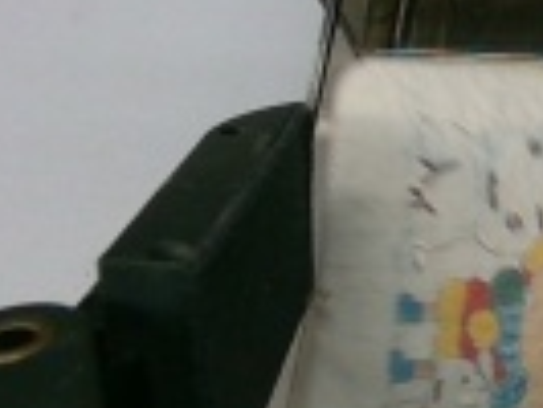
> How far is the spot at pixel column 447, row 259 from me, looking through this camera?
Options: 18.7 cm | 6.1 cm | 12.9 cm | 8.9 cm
8.9 cm
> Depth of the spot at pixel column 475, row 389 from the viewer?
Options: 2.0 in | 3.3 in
3.3 in
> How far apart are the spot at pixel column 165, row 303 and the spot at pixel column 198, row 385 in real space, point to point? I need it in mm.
6 mm
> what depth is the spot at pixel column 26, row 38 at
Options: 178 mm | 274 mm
274 mm
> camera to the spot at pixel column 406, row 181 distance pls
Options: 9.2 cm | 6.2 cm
9.2 cm
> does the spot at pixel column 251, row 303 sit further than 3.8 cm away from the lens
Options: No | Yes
Yes
